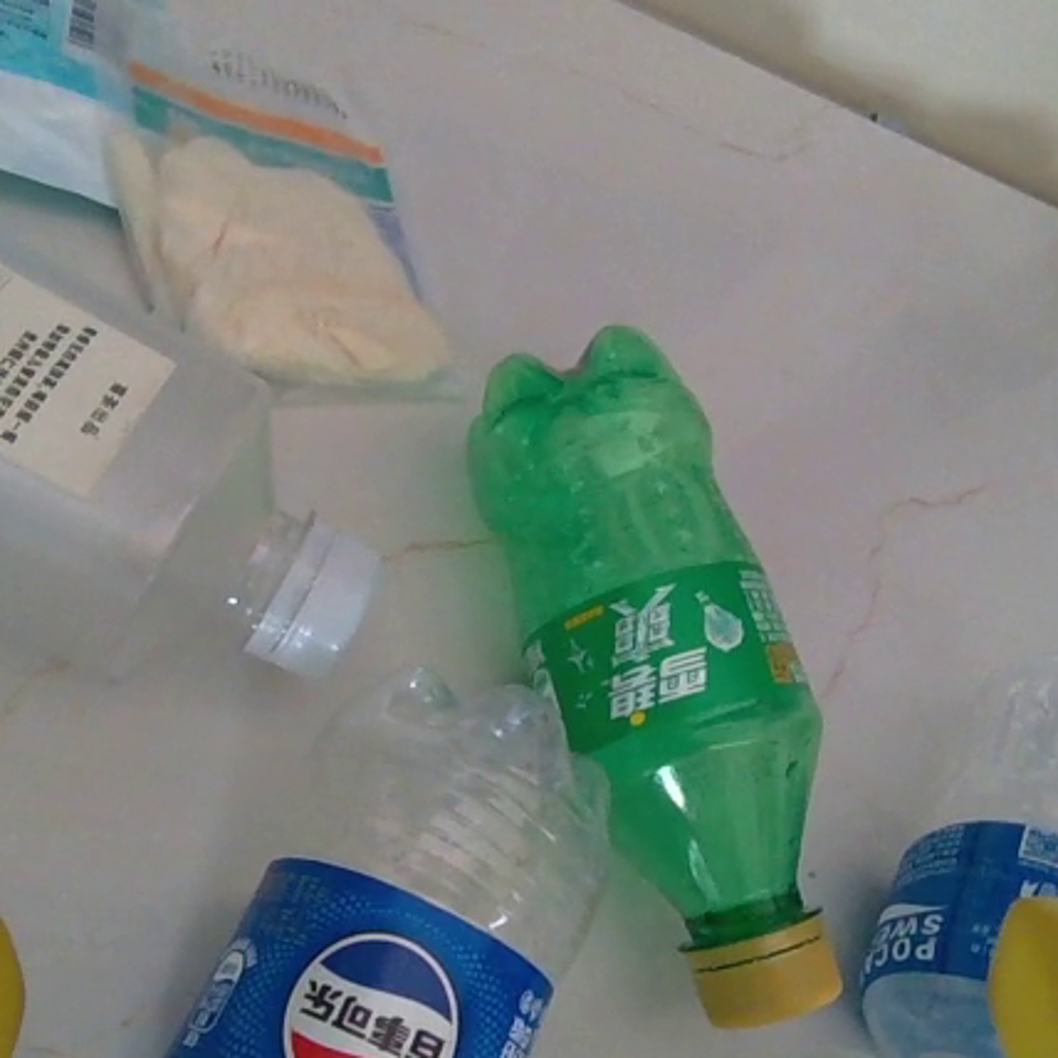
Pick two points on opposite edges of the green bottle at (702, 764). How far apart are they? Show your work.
True size ≈ 15.3 cm
Edges: (548, 367), (798, 1012)
Apparent size = sqrt((798 - 548)^2 + (1012 - 367)^2) = 692 px
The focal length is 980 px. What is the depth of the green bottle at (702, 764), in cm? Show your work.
Depth = focal length * true size / apparent size = 980 * 15.3 / 692 = 21.7 cm
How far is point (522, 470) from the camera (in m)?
0.229
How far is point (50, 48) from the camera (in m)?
0.243
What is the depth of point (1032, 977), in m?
0.087
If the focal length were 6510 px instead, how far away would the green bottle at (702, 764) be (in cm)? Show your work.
Depth = focal length * true size / apparent size = 6510 * 15.3 / 692 = 143.9 cm
